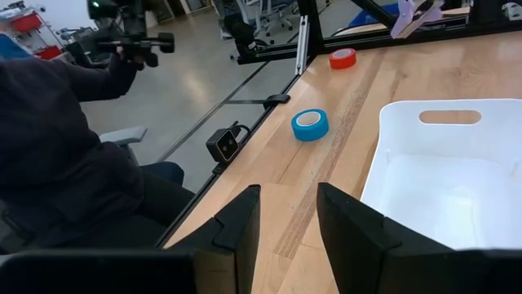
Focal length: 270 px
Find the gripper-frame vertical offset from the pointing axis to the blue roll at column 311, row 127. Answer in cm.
Down: 6.6 centimetres.
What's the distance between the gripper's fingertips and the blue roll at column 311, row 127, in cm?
34.6 centimetres.
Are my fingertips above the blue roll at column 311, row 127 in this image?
No.
